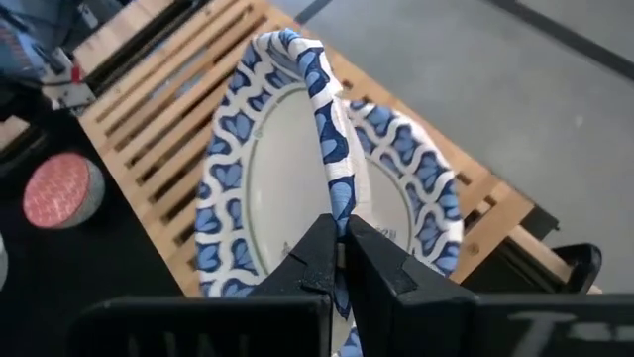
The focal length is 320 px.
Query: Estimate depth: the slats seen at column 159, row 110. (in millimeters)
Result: 357 mm
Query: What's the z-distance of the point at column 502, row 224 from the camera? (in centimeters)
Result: 24.1 cm
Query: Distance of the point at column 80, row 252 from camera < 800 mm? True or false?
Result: true
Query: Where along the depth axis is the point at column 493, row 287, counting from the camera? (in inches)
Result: 14.6 in
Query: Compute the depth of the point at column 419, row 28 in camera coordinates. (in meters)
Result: 1.479 m
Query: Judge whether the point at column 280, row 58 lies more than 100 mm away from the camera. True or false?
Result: true
